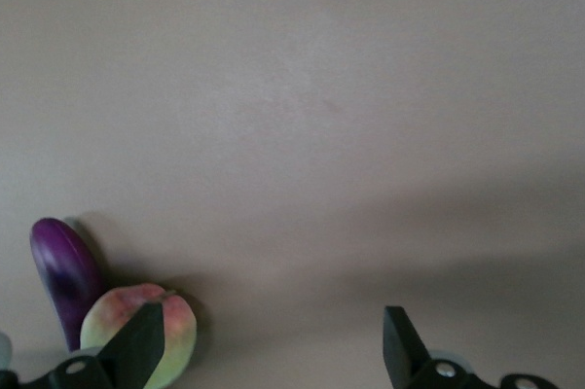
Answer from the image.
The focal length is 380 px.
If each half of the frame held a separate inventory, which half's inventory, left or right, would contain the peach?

left

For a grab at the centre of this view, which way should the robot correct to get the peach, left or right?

left

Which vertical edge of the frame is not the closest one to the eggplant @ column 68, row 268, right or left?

right

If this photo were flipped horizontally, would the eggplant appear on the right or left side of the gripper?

right

